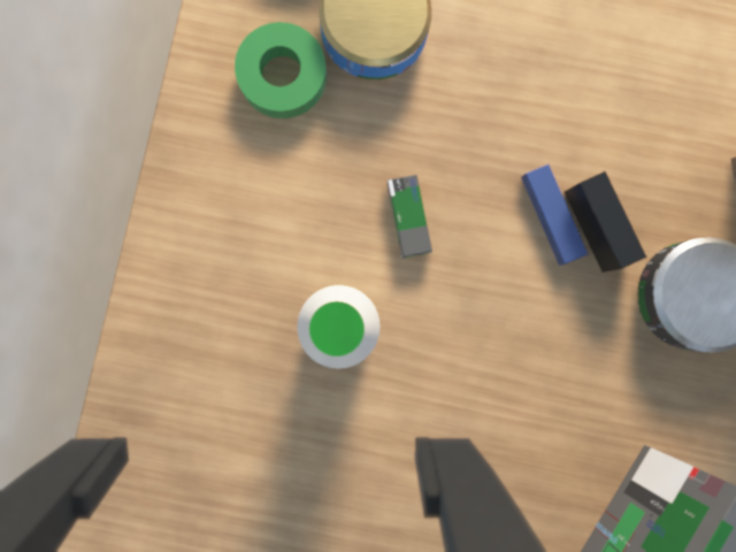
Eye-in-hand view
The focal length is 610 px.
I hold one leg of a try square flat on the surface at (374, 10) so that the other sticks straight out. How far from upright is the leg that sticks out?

~0°

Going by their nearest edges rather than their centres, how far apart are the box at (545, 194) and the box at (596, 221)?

~0.7 centimeters

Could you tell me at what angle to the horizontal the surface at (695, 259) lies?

~0°

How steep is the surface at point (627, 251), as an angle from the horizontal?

~0°

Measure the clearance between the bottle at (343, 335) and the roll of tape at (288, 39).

~14.2 centimeters

